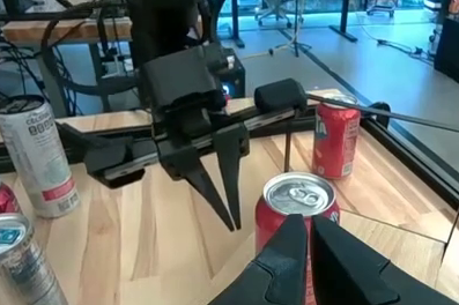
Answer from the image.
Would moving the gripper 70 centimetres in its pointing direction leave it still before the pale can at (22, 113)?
no

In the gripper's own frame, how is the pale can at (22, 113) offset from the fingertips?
In the end effector's own frame, reaching the pale can at (22, 113) takes a move of 29.8 centimetres left, 3.1 centimetres down and 32.3 centimetres forward.

